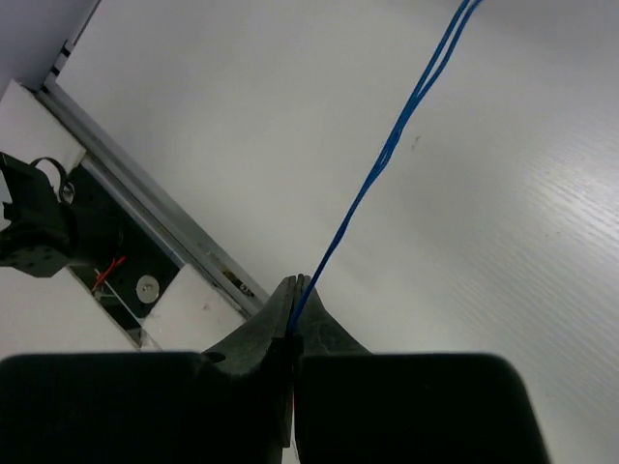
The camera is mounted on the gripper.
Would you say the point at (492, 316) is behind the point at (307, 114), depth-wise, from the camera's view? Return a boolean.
False

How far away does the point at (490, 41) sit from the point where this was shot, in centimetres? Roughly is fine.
Maybe 30 cm.

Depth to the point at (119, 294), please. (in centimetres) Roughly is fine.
I'd estimate 41 cm.

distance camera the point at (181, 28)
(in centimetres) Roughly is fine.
About 42 cm from the camera.

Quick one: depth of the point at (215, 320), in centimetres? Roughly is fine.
The camera is 37 cm from the point at (215, 320).

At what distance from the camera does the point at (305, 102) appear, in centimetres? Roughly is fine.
35 cm.

